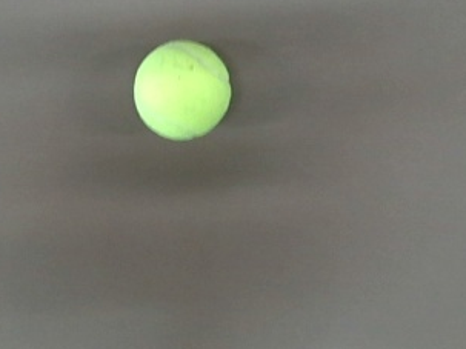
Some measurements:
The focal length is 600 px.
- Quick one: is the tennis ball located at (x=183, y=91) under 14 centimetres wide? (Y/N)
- Y.
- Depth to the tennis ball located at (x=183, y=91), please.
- Around 381 millimetres.
